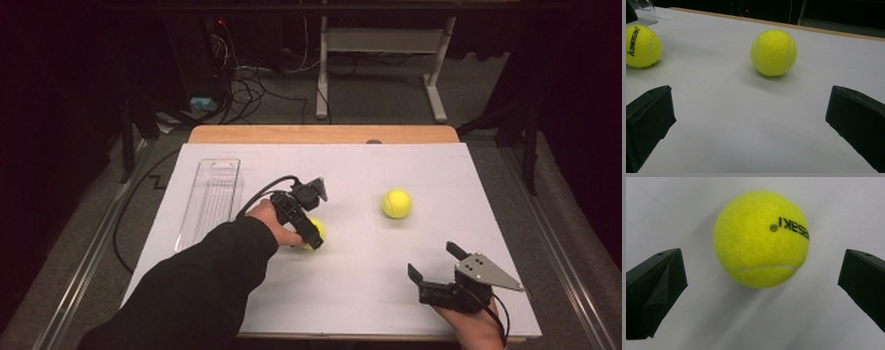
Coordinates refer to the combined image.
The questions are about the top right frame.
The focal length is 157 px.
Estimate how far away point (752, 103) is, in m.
0.20
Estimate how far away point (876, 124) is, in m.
0.07
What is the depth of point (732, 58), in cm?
28.4
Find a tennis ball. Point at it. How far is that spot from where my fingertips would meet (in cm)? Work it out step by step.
Where the fingertips would meet: at (748, 98), depth: about 11.2 cm
Tennis ball: at (638, 45), depth: about 22.2 cm
Ahead = object depth - fingertip depth = 22.2 - 11.2 = 11.0 cm
Right of the fingertips: about -14.9 cm
Down from the fingertips: about -6.8 cm
Distance = sqrt(ahead^2 + right^2 + down^2) = sqrt(11.0^2 + (-14.9)^2 + (-6.8)^2) = 19.7 cm
